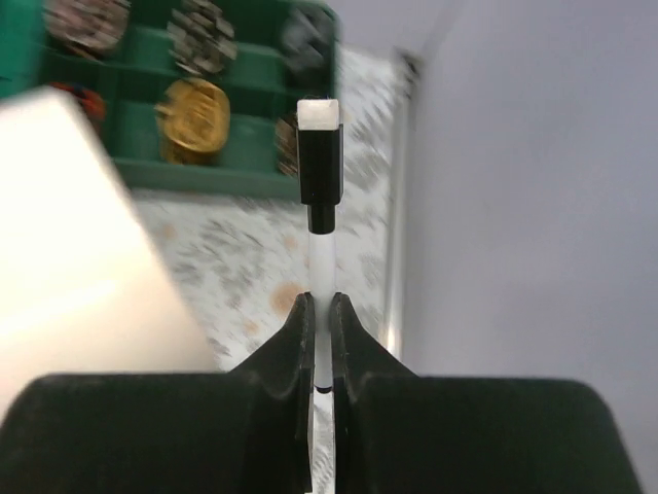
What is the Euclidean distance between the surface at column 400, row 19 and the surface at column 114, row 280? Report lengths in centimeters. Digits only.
51.6

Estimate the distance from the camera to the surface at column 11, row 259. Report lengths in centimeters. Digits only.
18.6

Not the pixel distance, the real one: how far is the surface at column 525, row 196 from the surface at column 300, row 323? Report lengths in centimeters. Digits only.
28.6

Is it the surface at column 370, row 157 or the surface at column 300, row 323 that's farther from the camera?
surface at column 370, row 157

